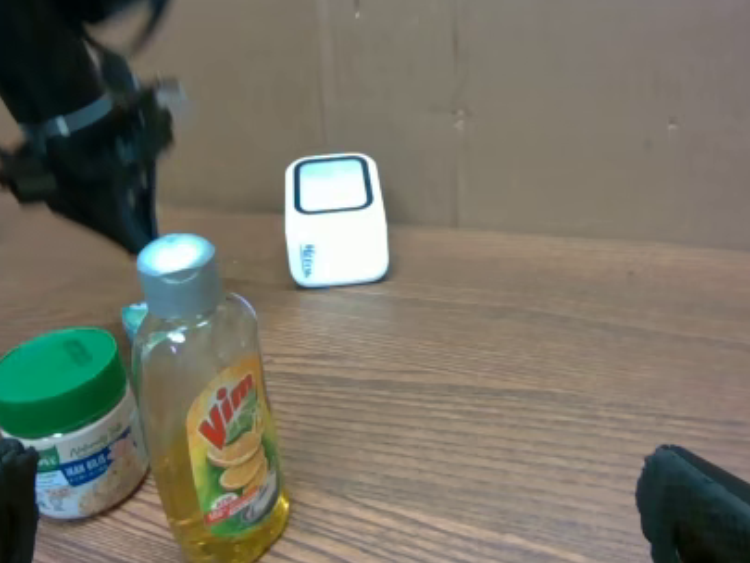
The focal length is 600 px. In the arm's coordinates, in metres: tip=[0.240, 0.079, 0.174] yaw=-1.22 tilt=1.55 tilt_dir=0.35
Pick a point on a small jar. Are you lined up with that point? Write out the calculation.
Small jar: pixel (56, 387)
Where the gripper would land if it went straight down: below the image
Offset right in the image ≈ -0.157 m
Offset up in the image ≈ 0.165 m
Image right, in the arm's axes = (cos(yaw), sin(yaw)) = (cos(-1.22), sin(-1.22)) = (0.344, -0.939)
Image up, in the arm's axes = (-sin(yaw), cos(yaw)) = (0.939, 0.344)
Move = offset right × image right + offset up × image up = -0.157 × (0.344, -0.939) + 0.165 × (0.939, 0.344) = (0.101, 0.204) m
Goal = tip + move = (0.240, 0.079) + (0.101, 0.204) = (0.341, 0.283) m
Distance to move = √(0.101² + 0.204²) = 0.228 m
Lined up (within 0.02 m)? 0.228 ≥ 0.02, so no
